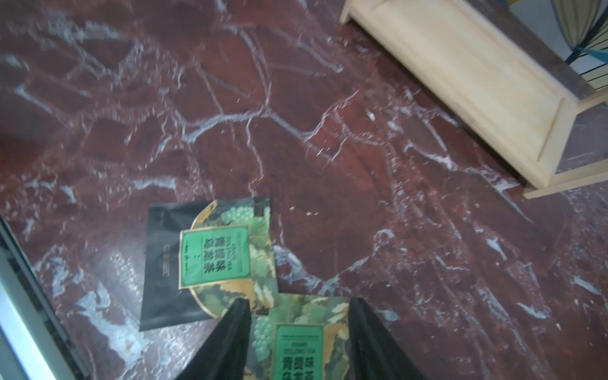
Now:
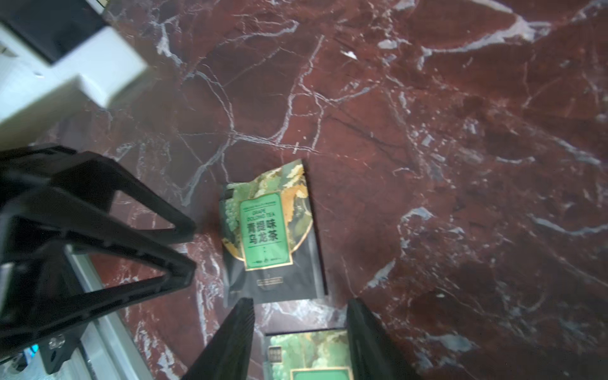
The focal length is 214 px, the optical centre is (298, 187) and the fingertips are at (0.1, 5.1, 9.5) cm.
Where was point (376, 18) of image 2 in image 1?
[390, 106]
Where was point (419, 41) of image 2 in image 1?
[408, 136]
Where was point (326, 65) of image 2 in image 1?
[355, 110]
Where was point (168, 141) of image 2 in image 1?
[182, 67]
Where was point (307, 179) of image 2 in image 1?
[323, 179]
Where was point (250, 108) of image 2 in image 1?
[288, 99]
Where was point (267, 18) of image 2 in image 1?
[321, 46]
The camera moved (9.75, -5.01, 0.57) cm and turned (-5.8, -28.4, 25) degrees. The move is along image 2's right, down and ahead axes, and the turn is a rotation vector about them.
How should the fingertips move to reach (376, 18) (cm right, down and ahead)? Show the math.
Match in image 1: (390, 106)
Lens distortion: small
Corrected for the turn = (390, 106) rotated by (5.8, 28.4, -25) degrees = (494, -36)
Disparity in x = 494 - 376 = 118 px
Pixels from centre = 494 - 298 = 196 px
Depth = (focal length · move right - pixels from centre · move ahead) / disparity = (214 · 9.75 - 196 · 0.57) / 118 = (2086.5 - 111.72) / 118 = 1974.78 / 118 = 16.7 cm
Right of the camera ≈ 6.1 cm
Down from the camera ≈ -12.3 cm
From the fingertips = (right, down, depth) - fingertips = (6.1, -12.3, 16.7) - (0.1, 5.1, 9.5) = (6.0, -17.4, 7.2) cm
Would closing now pinch that exact spot? no
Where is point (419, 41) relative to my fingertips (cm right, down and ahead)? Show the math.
Match in image 1: (408, 136)
Lens distortion: small
Corrected for the turn = (408, 136) rotated by (5.8, 28.4, -25) degrees = (549, -19)
Disparity in x = 549 - 419 = 130 px
Pixels from centre = 549 - 298 = 251 px
Depth = (focal length · move right - pixels from centre · move ahead) / disparity = (214 · 9.75 - 251 · 0.57) / 130 = (2086.5 - 143.07) / 130 = 1943.43 / 130 = 14.9 cm
Right of the camera ≈ 8.4 cm
Down from the camera ≈ -9.5 cm
From the fingertips = (right, down, depth) - fingertips = (8.4, -9.5, 14.9) - (0.1, 5.1, 9.5) = (8.3, -14.6, 5.4) cm
Would closing now pinch that exact spot? no
